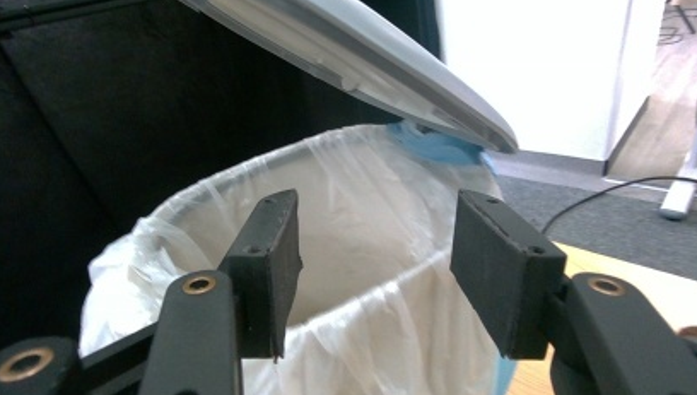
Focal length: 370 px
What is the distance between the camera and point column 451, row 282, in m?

around 0.169 m

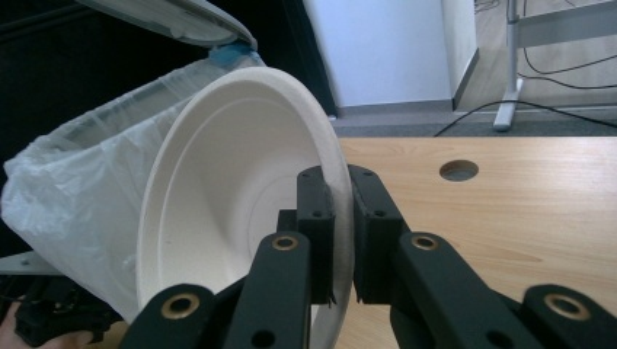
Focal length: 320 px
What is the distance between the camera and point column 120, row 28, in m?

around 1.265 m

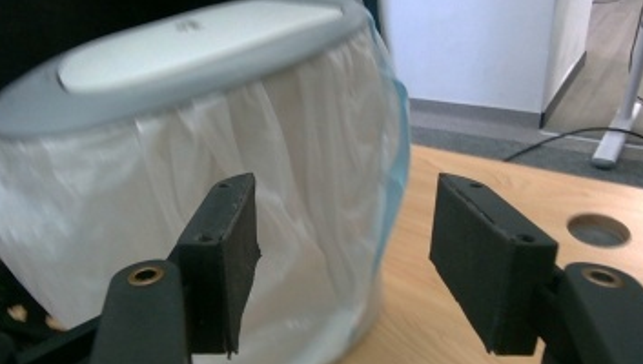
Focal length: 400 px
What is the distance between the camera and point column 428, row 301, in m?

around 0.352 m

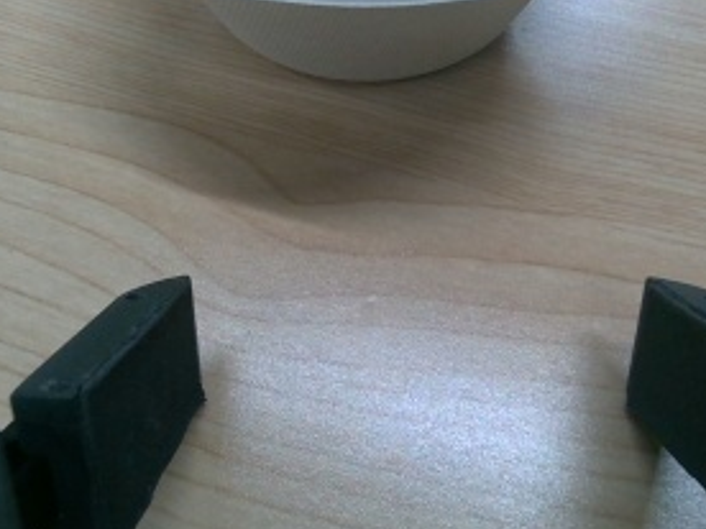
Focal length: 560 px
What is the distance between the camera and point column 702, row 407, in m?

around 0.073 m

